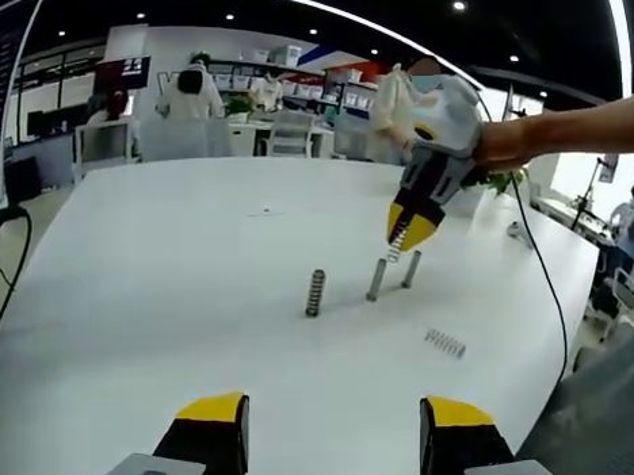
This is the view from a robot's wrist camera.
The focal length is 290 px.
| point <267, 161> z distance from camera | 109 cm |
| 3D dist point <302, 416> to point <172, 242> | 35 cm |
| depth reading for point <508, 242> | 72 cm |
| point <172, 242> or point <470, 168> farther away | point <172, 242> |
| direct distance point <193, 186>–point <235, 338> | 55 cm |
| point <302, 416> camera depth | 20 cm |
